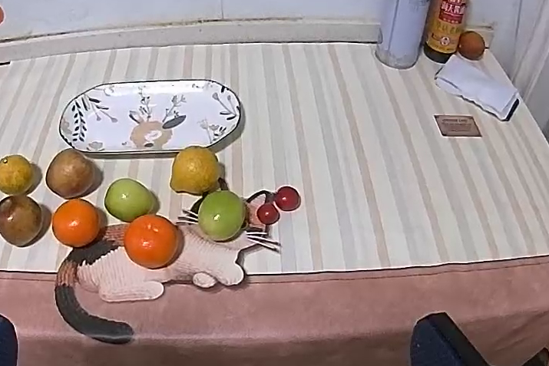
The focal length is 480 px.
Q1. How long do you think the oval patterned plate near 116,118 is in mm?
A1. About 282 millimetres.

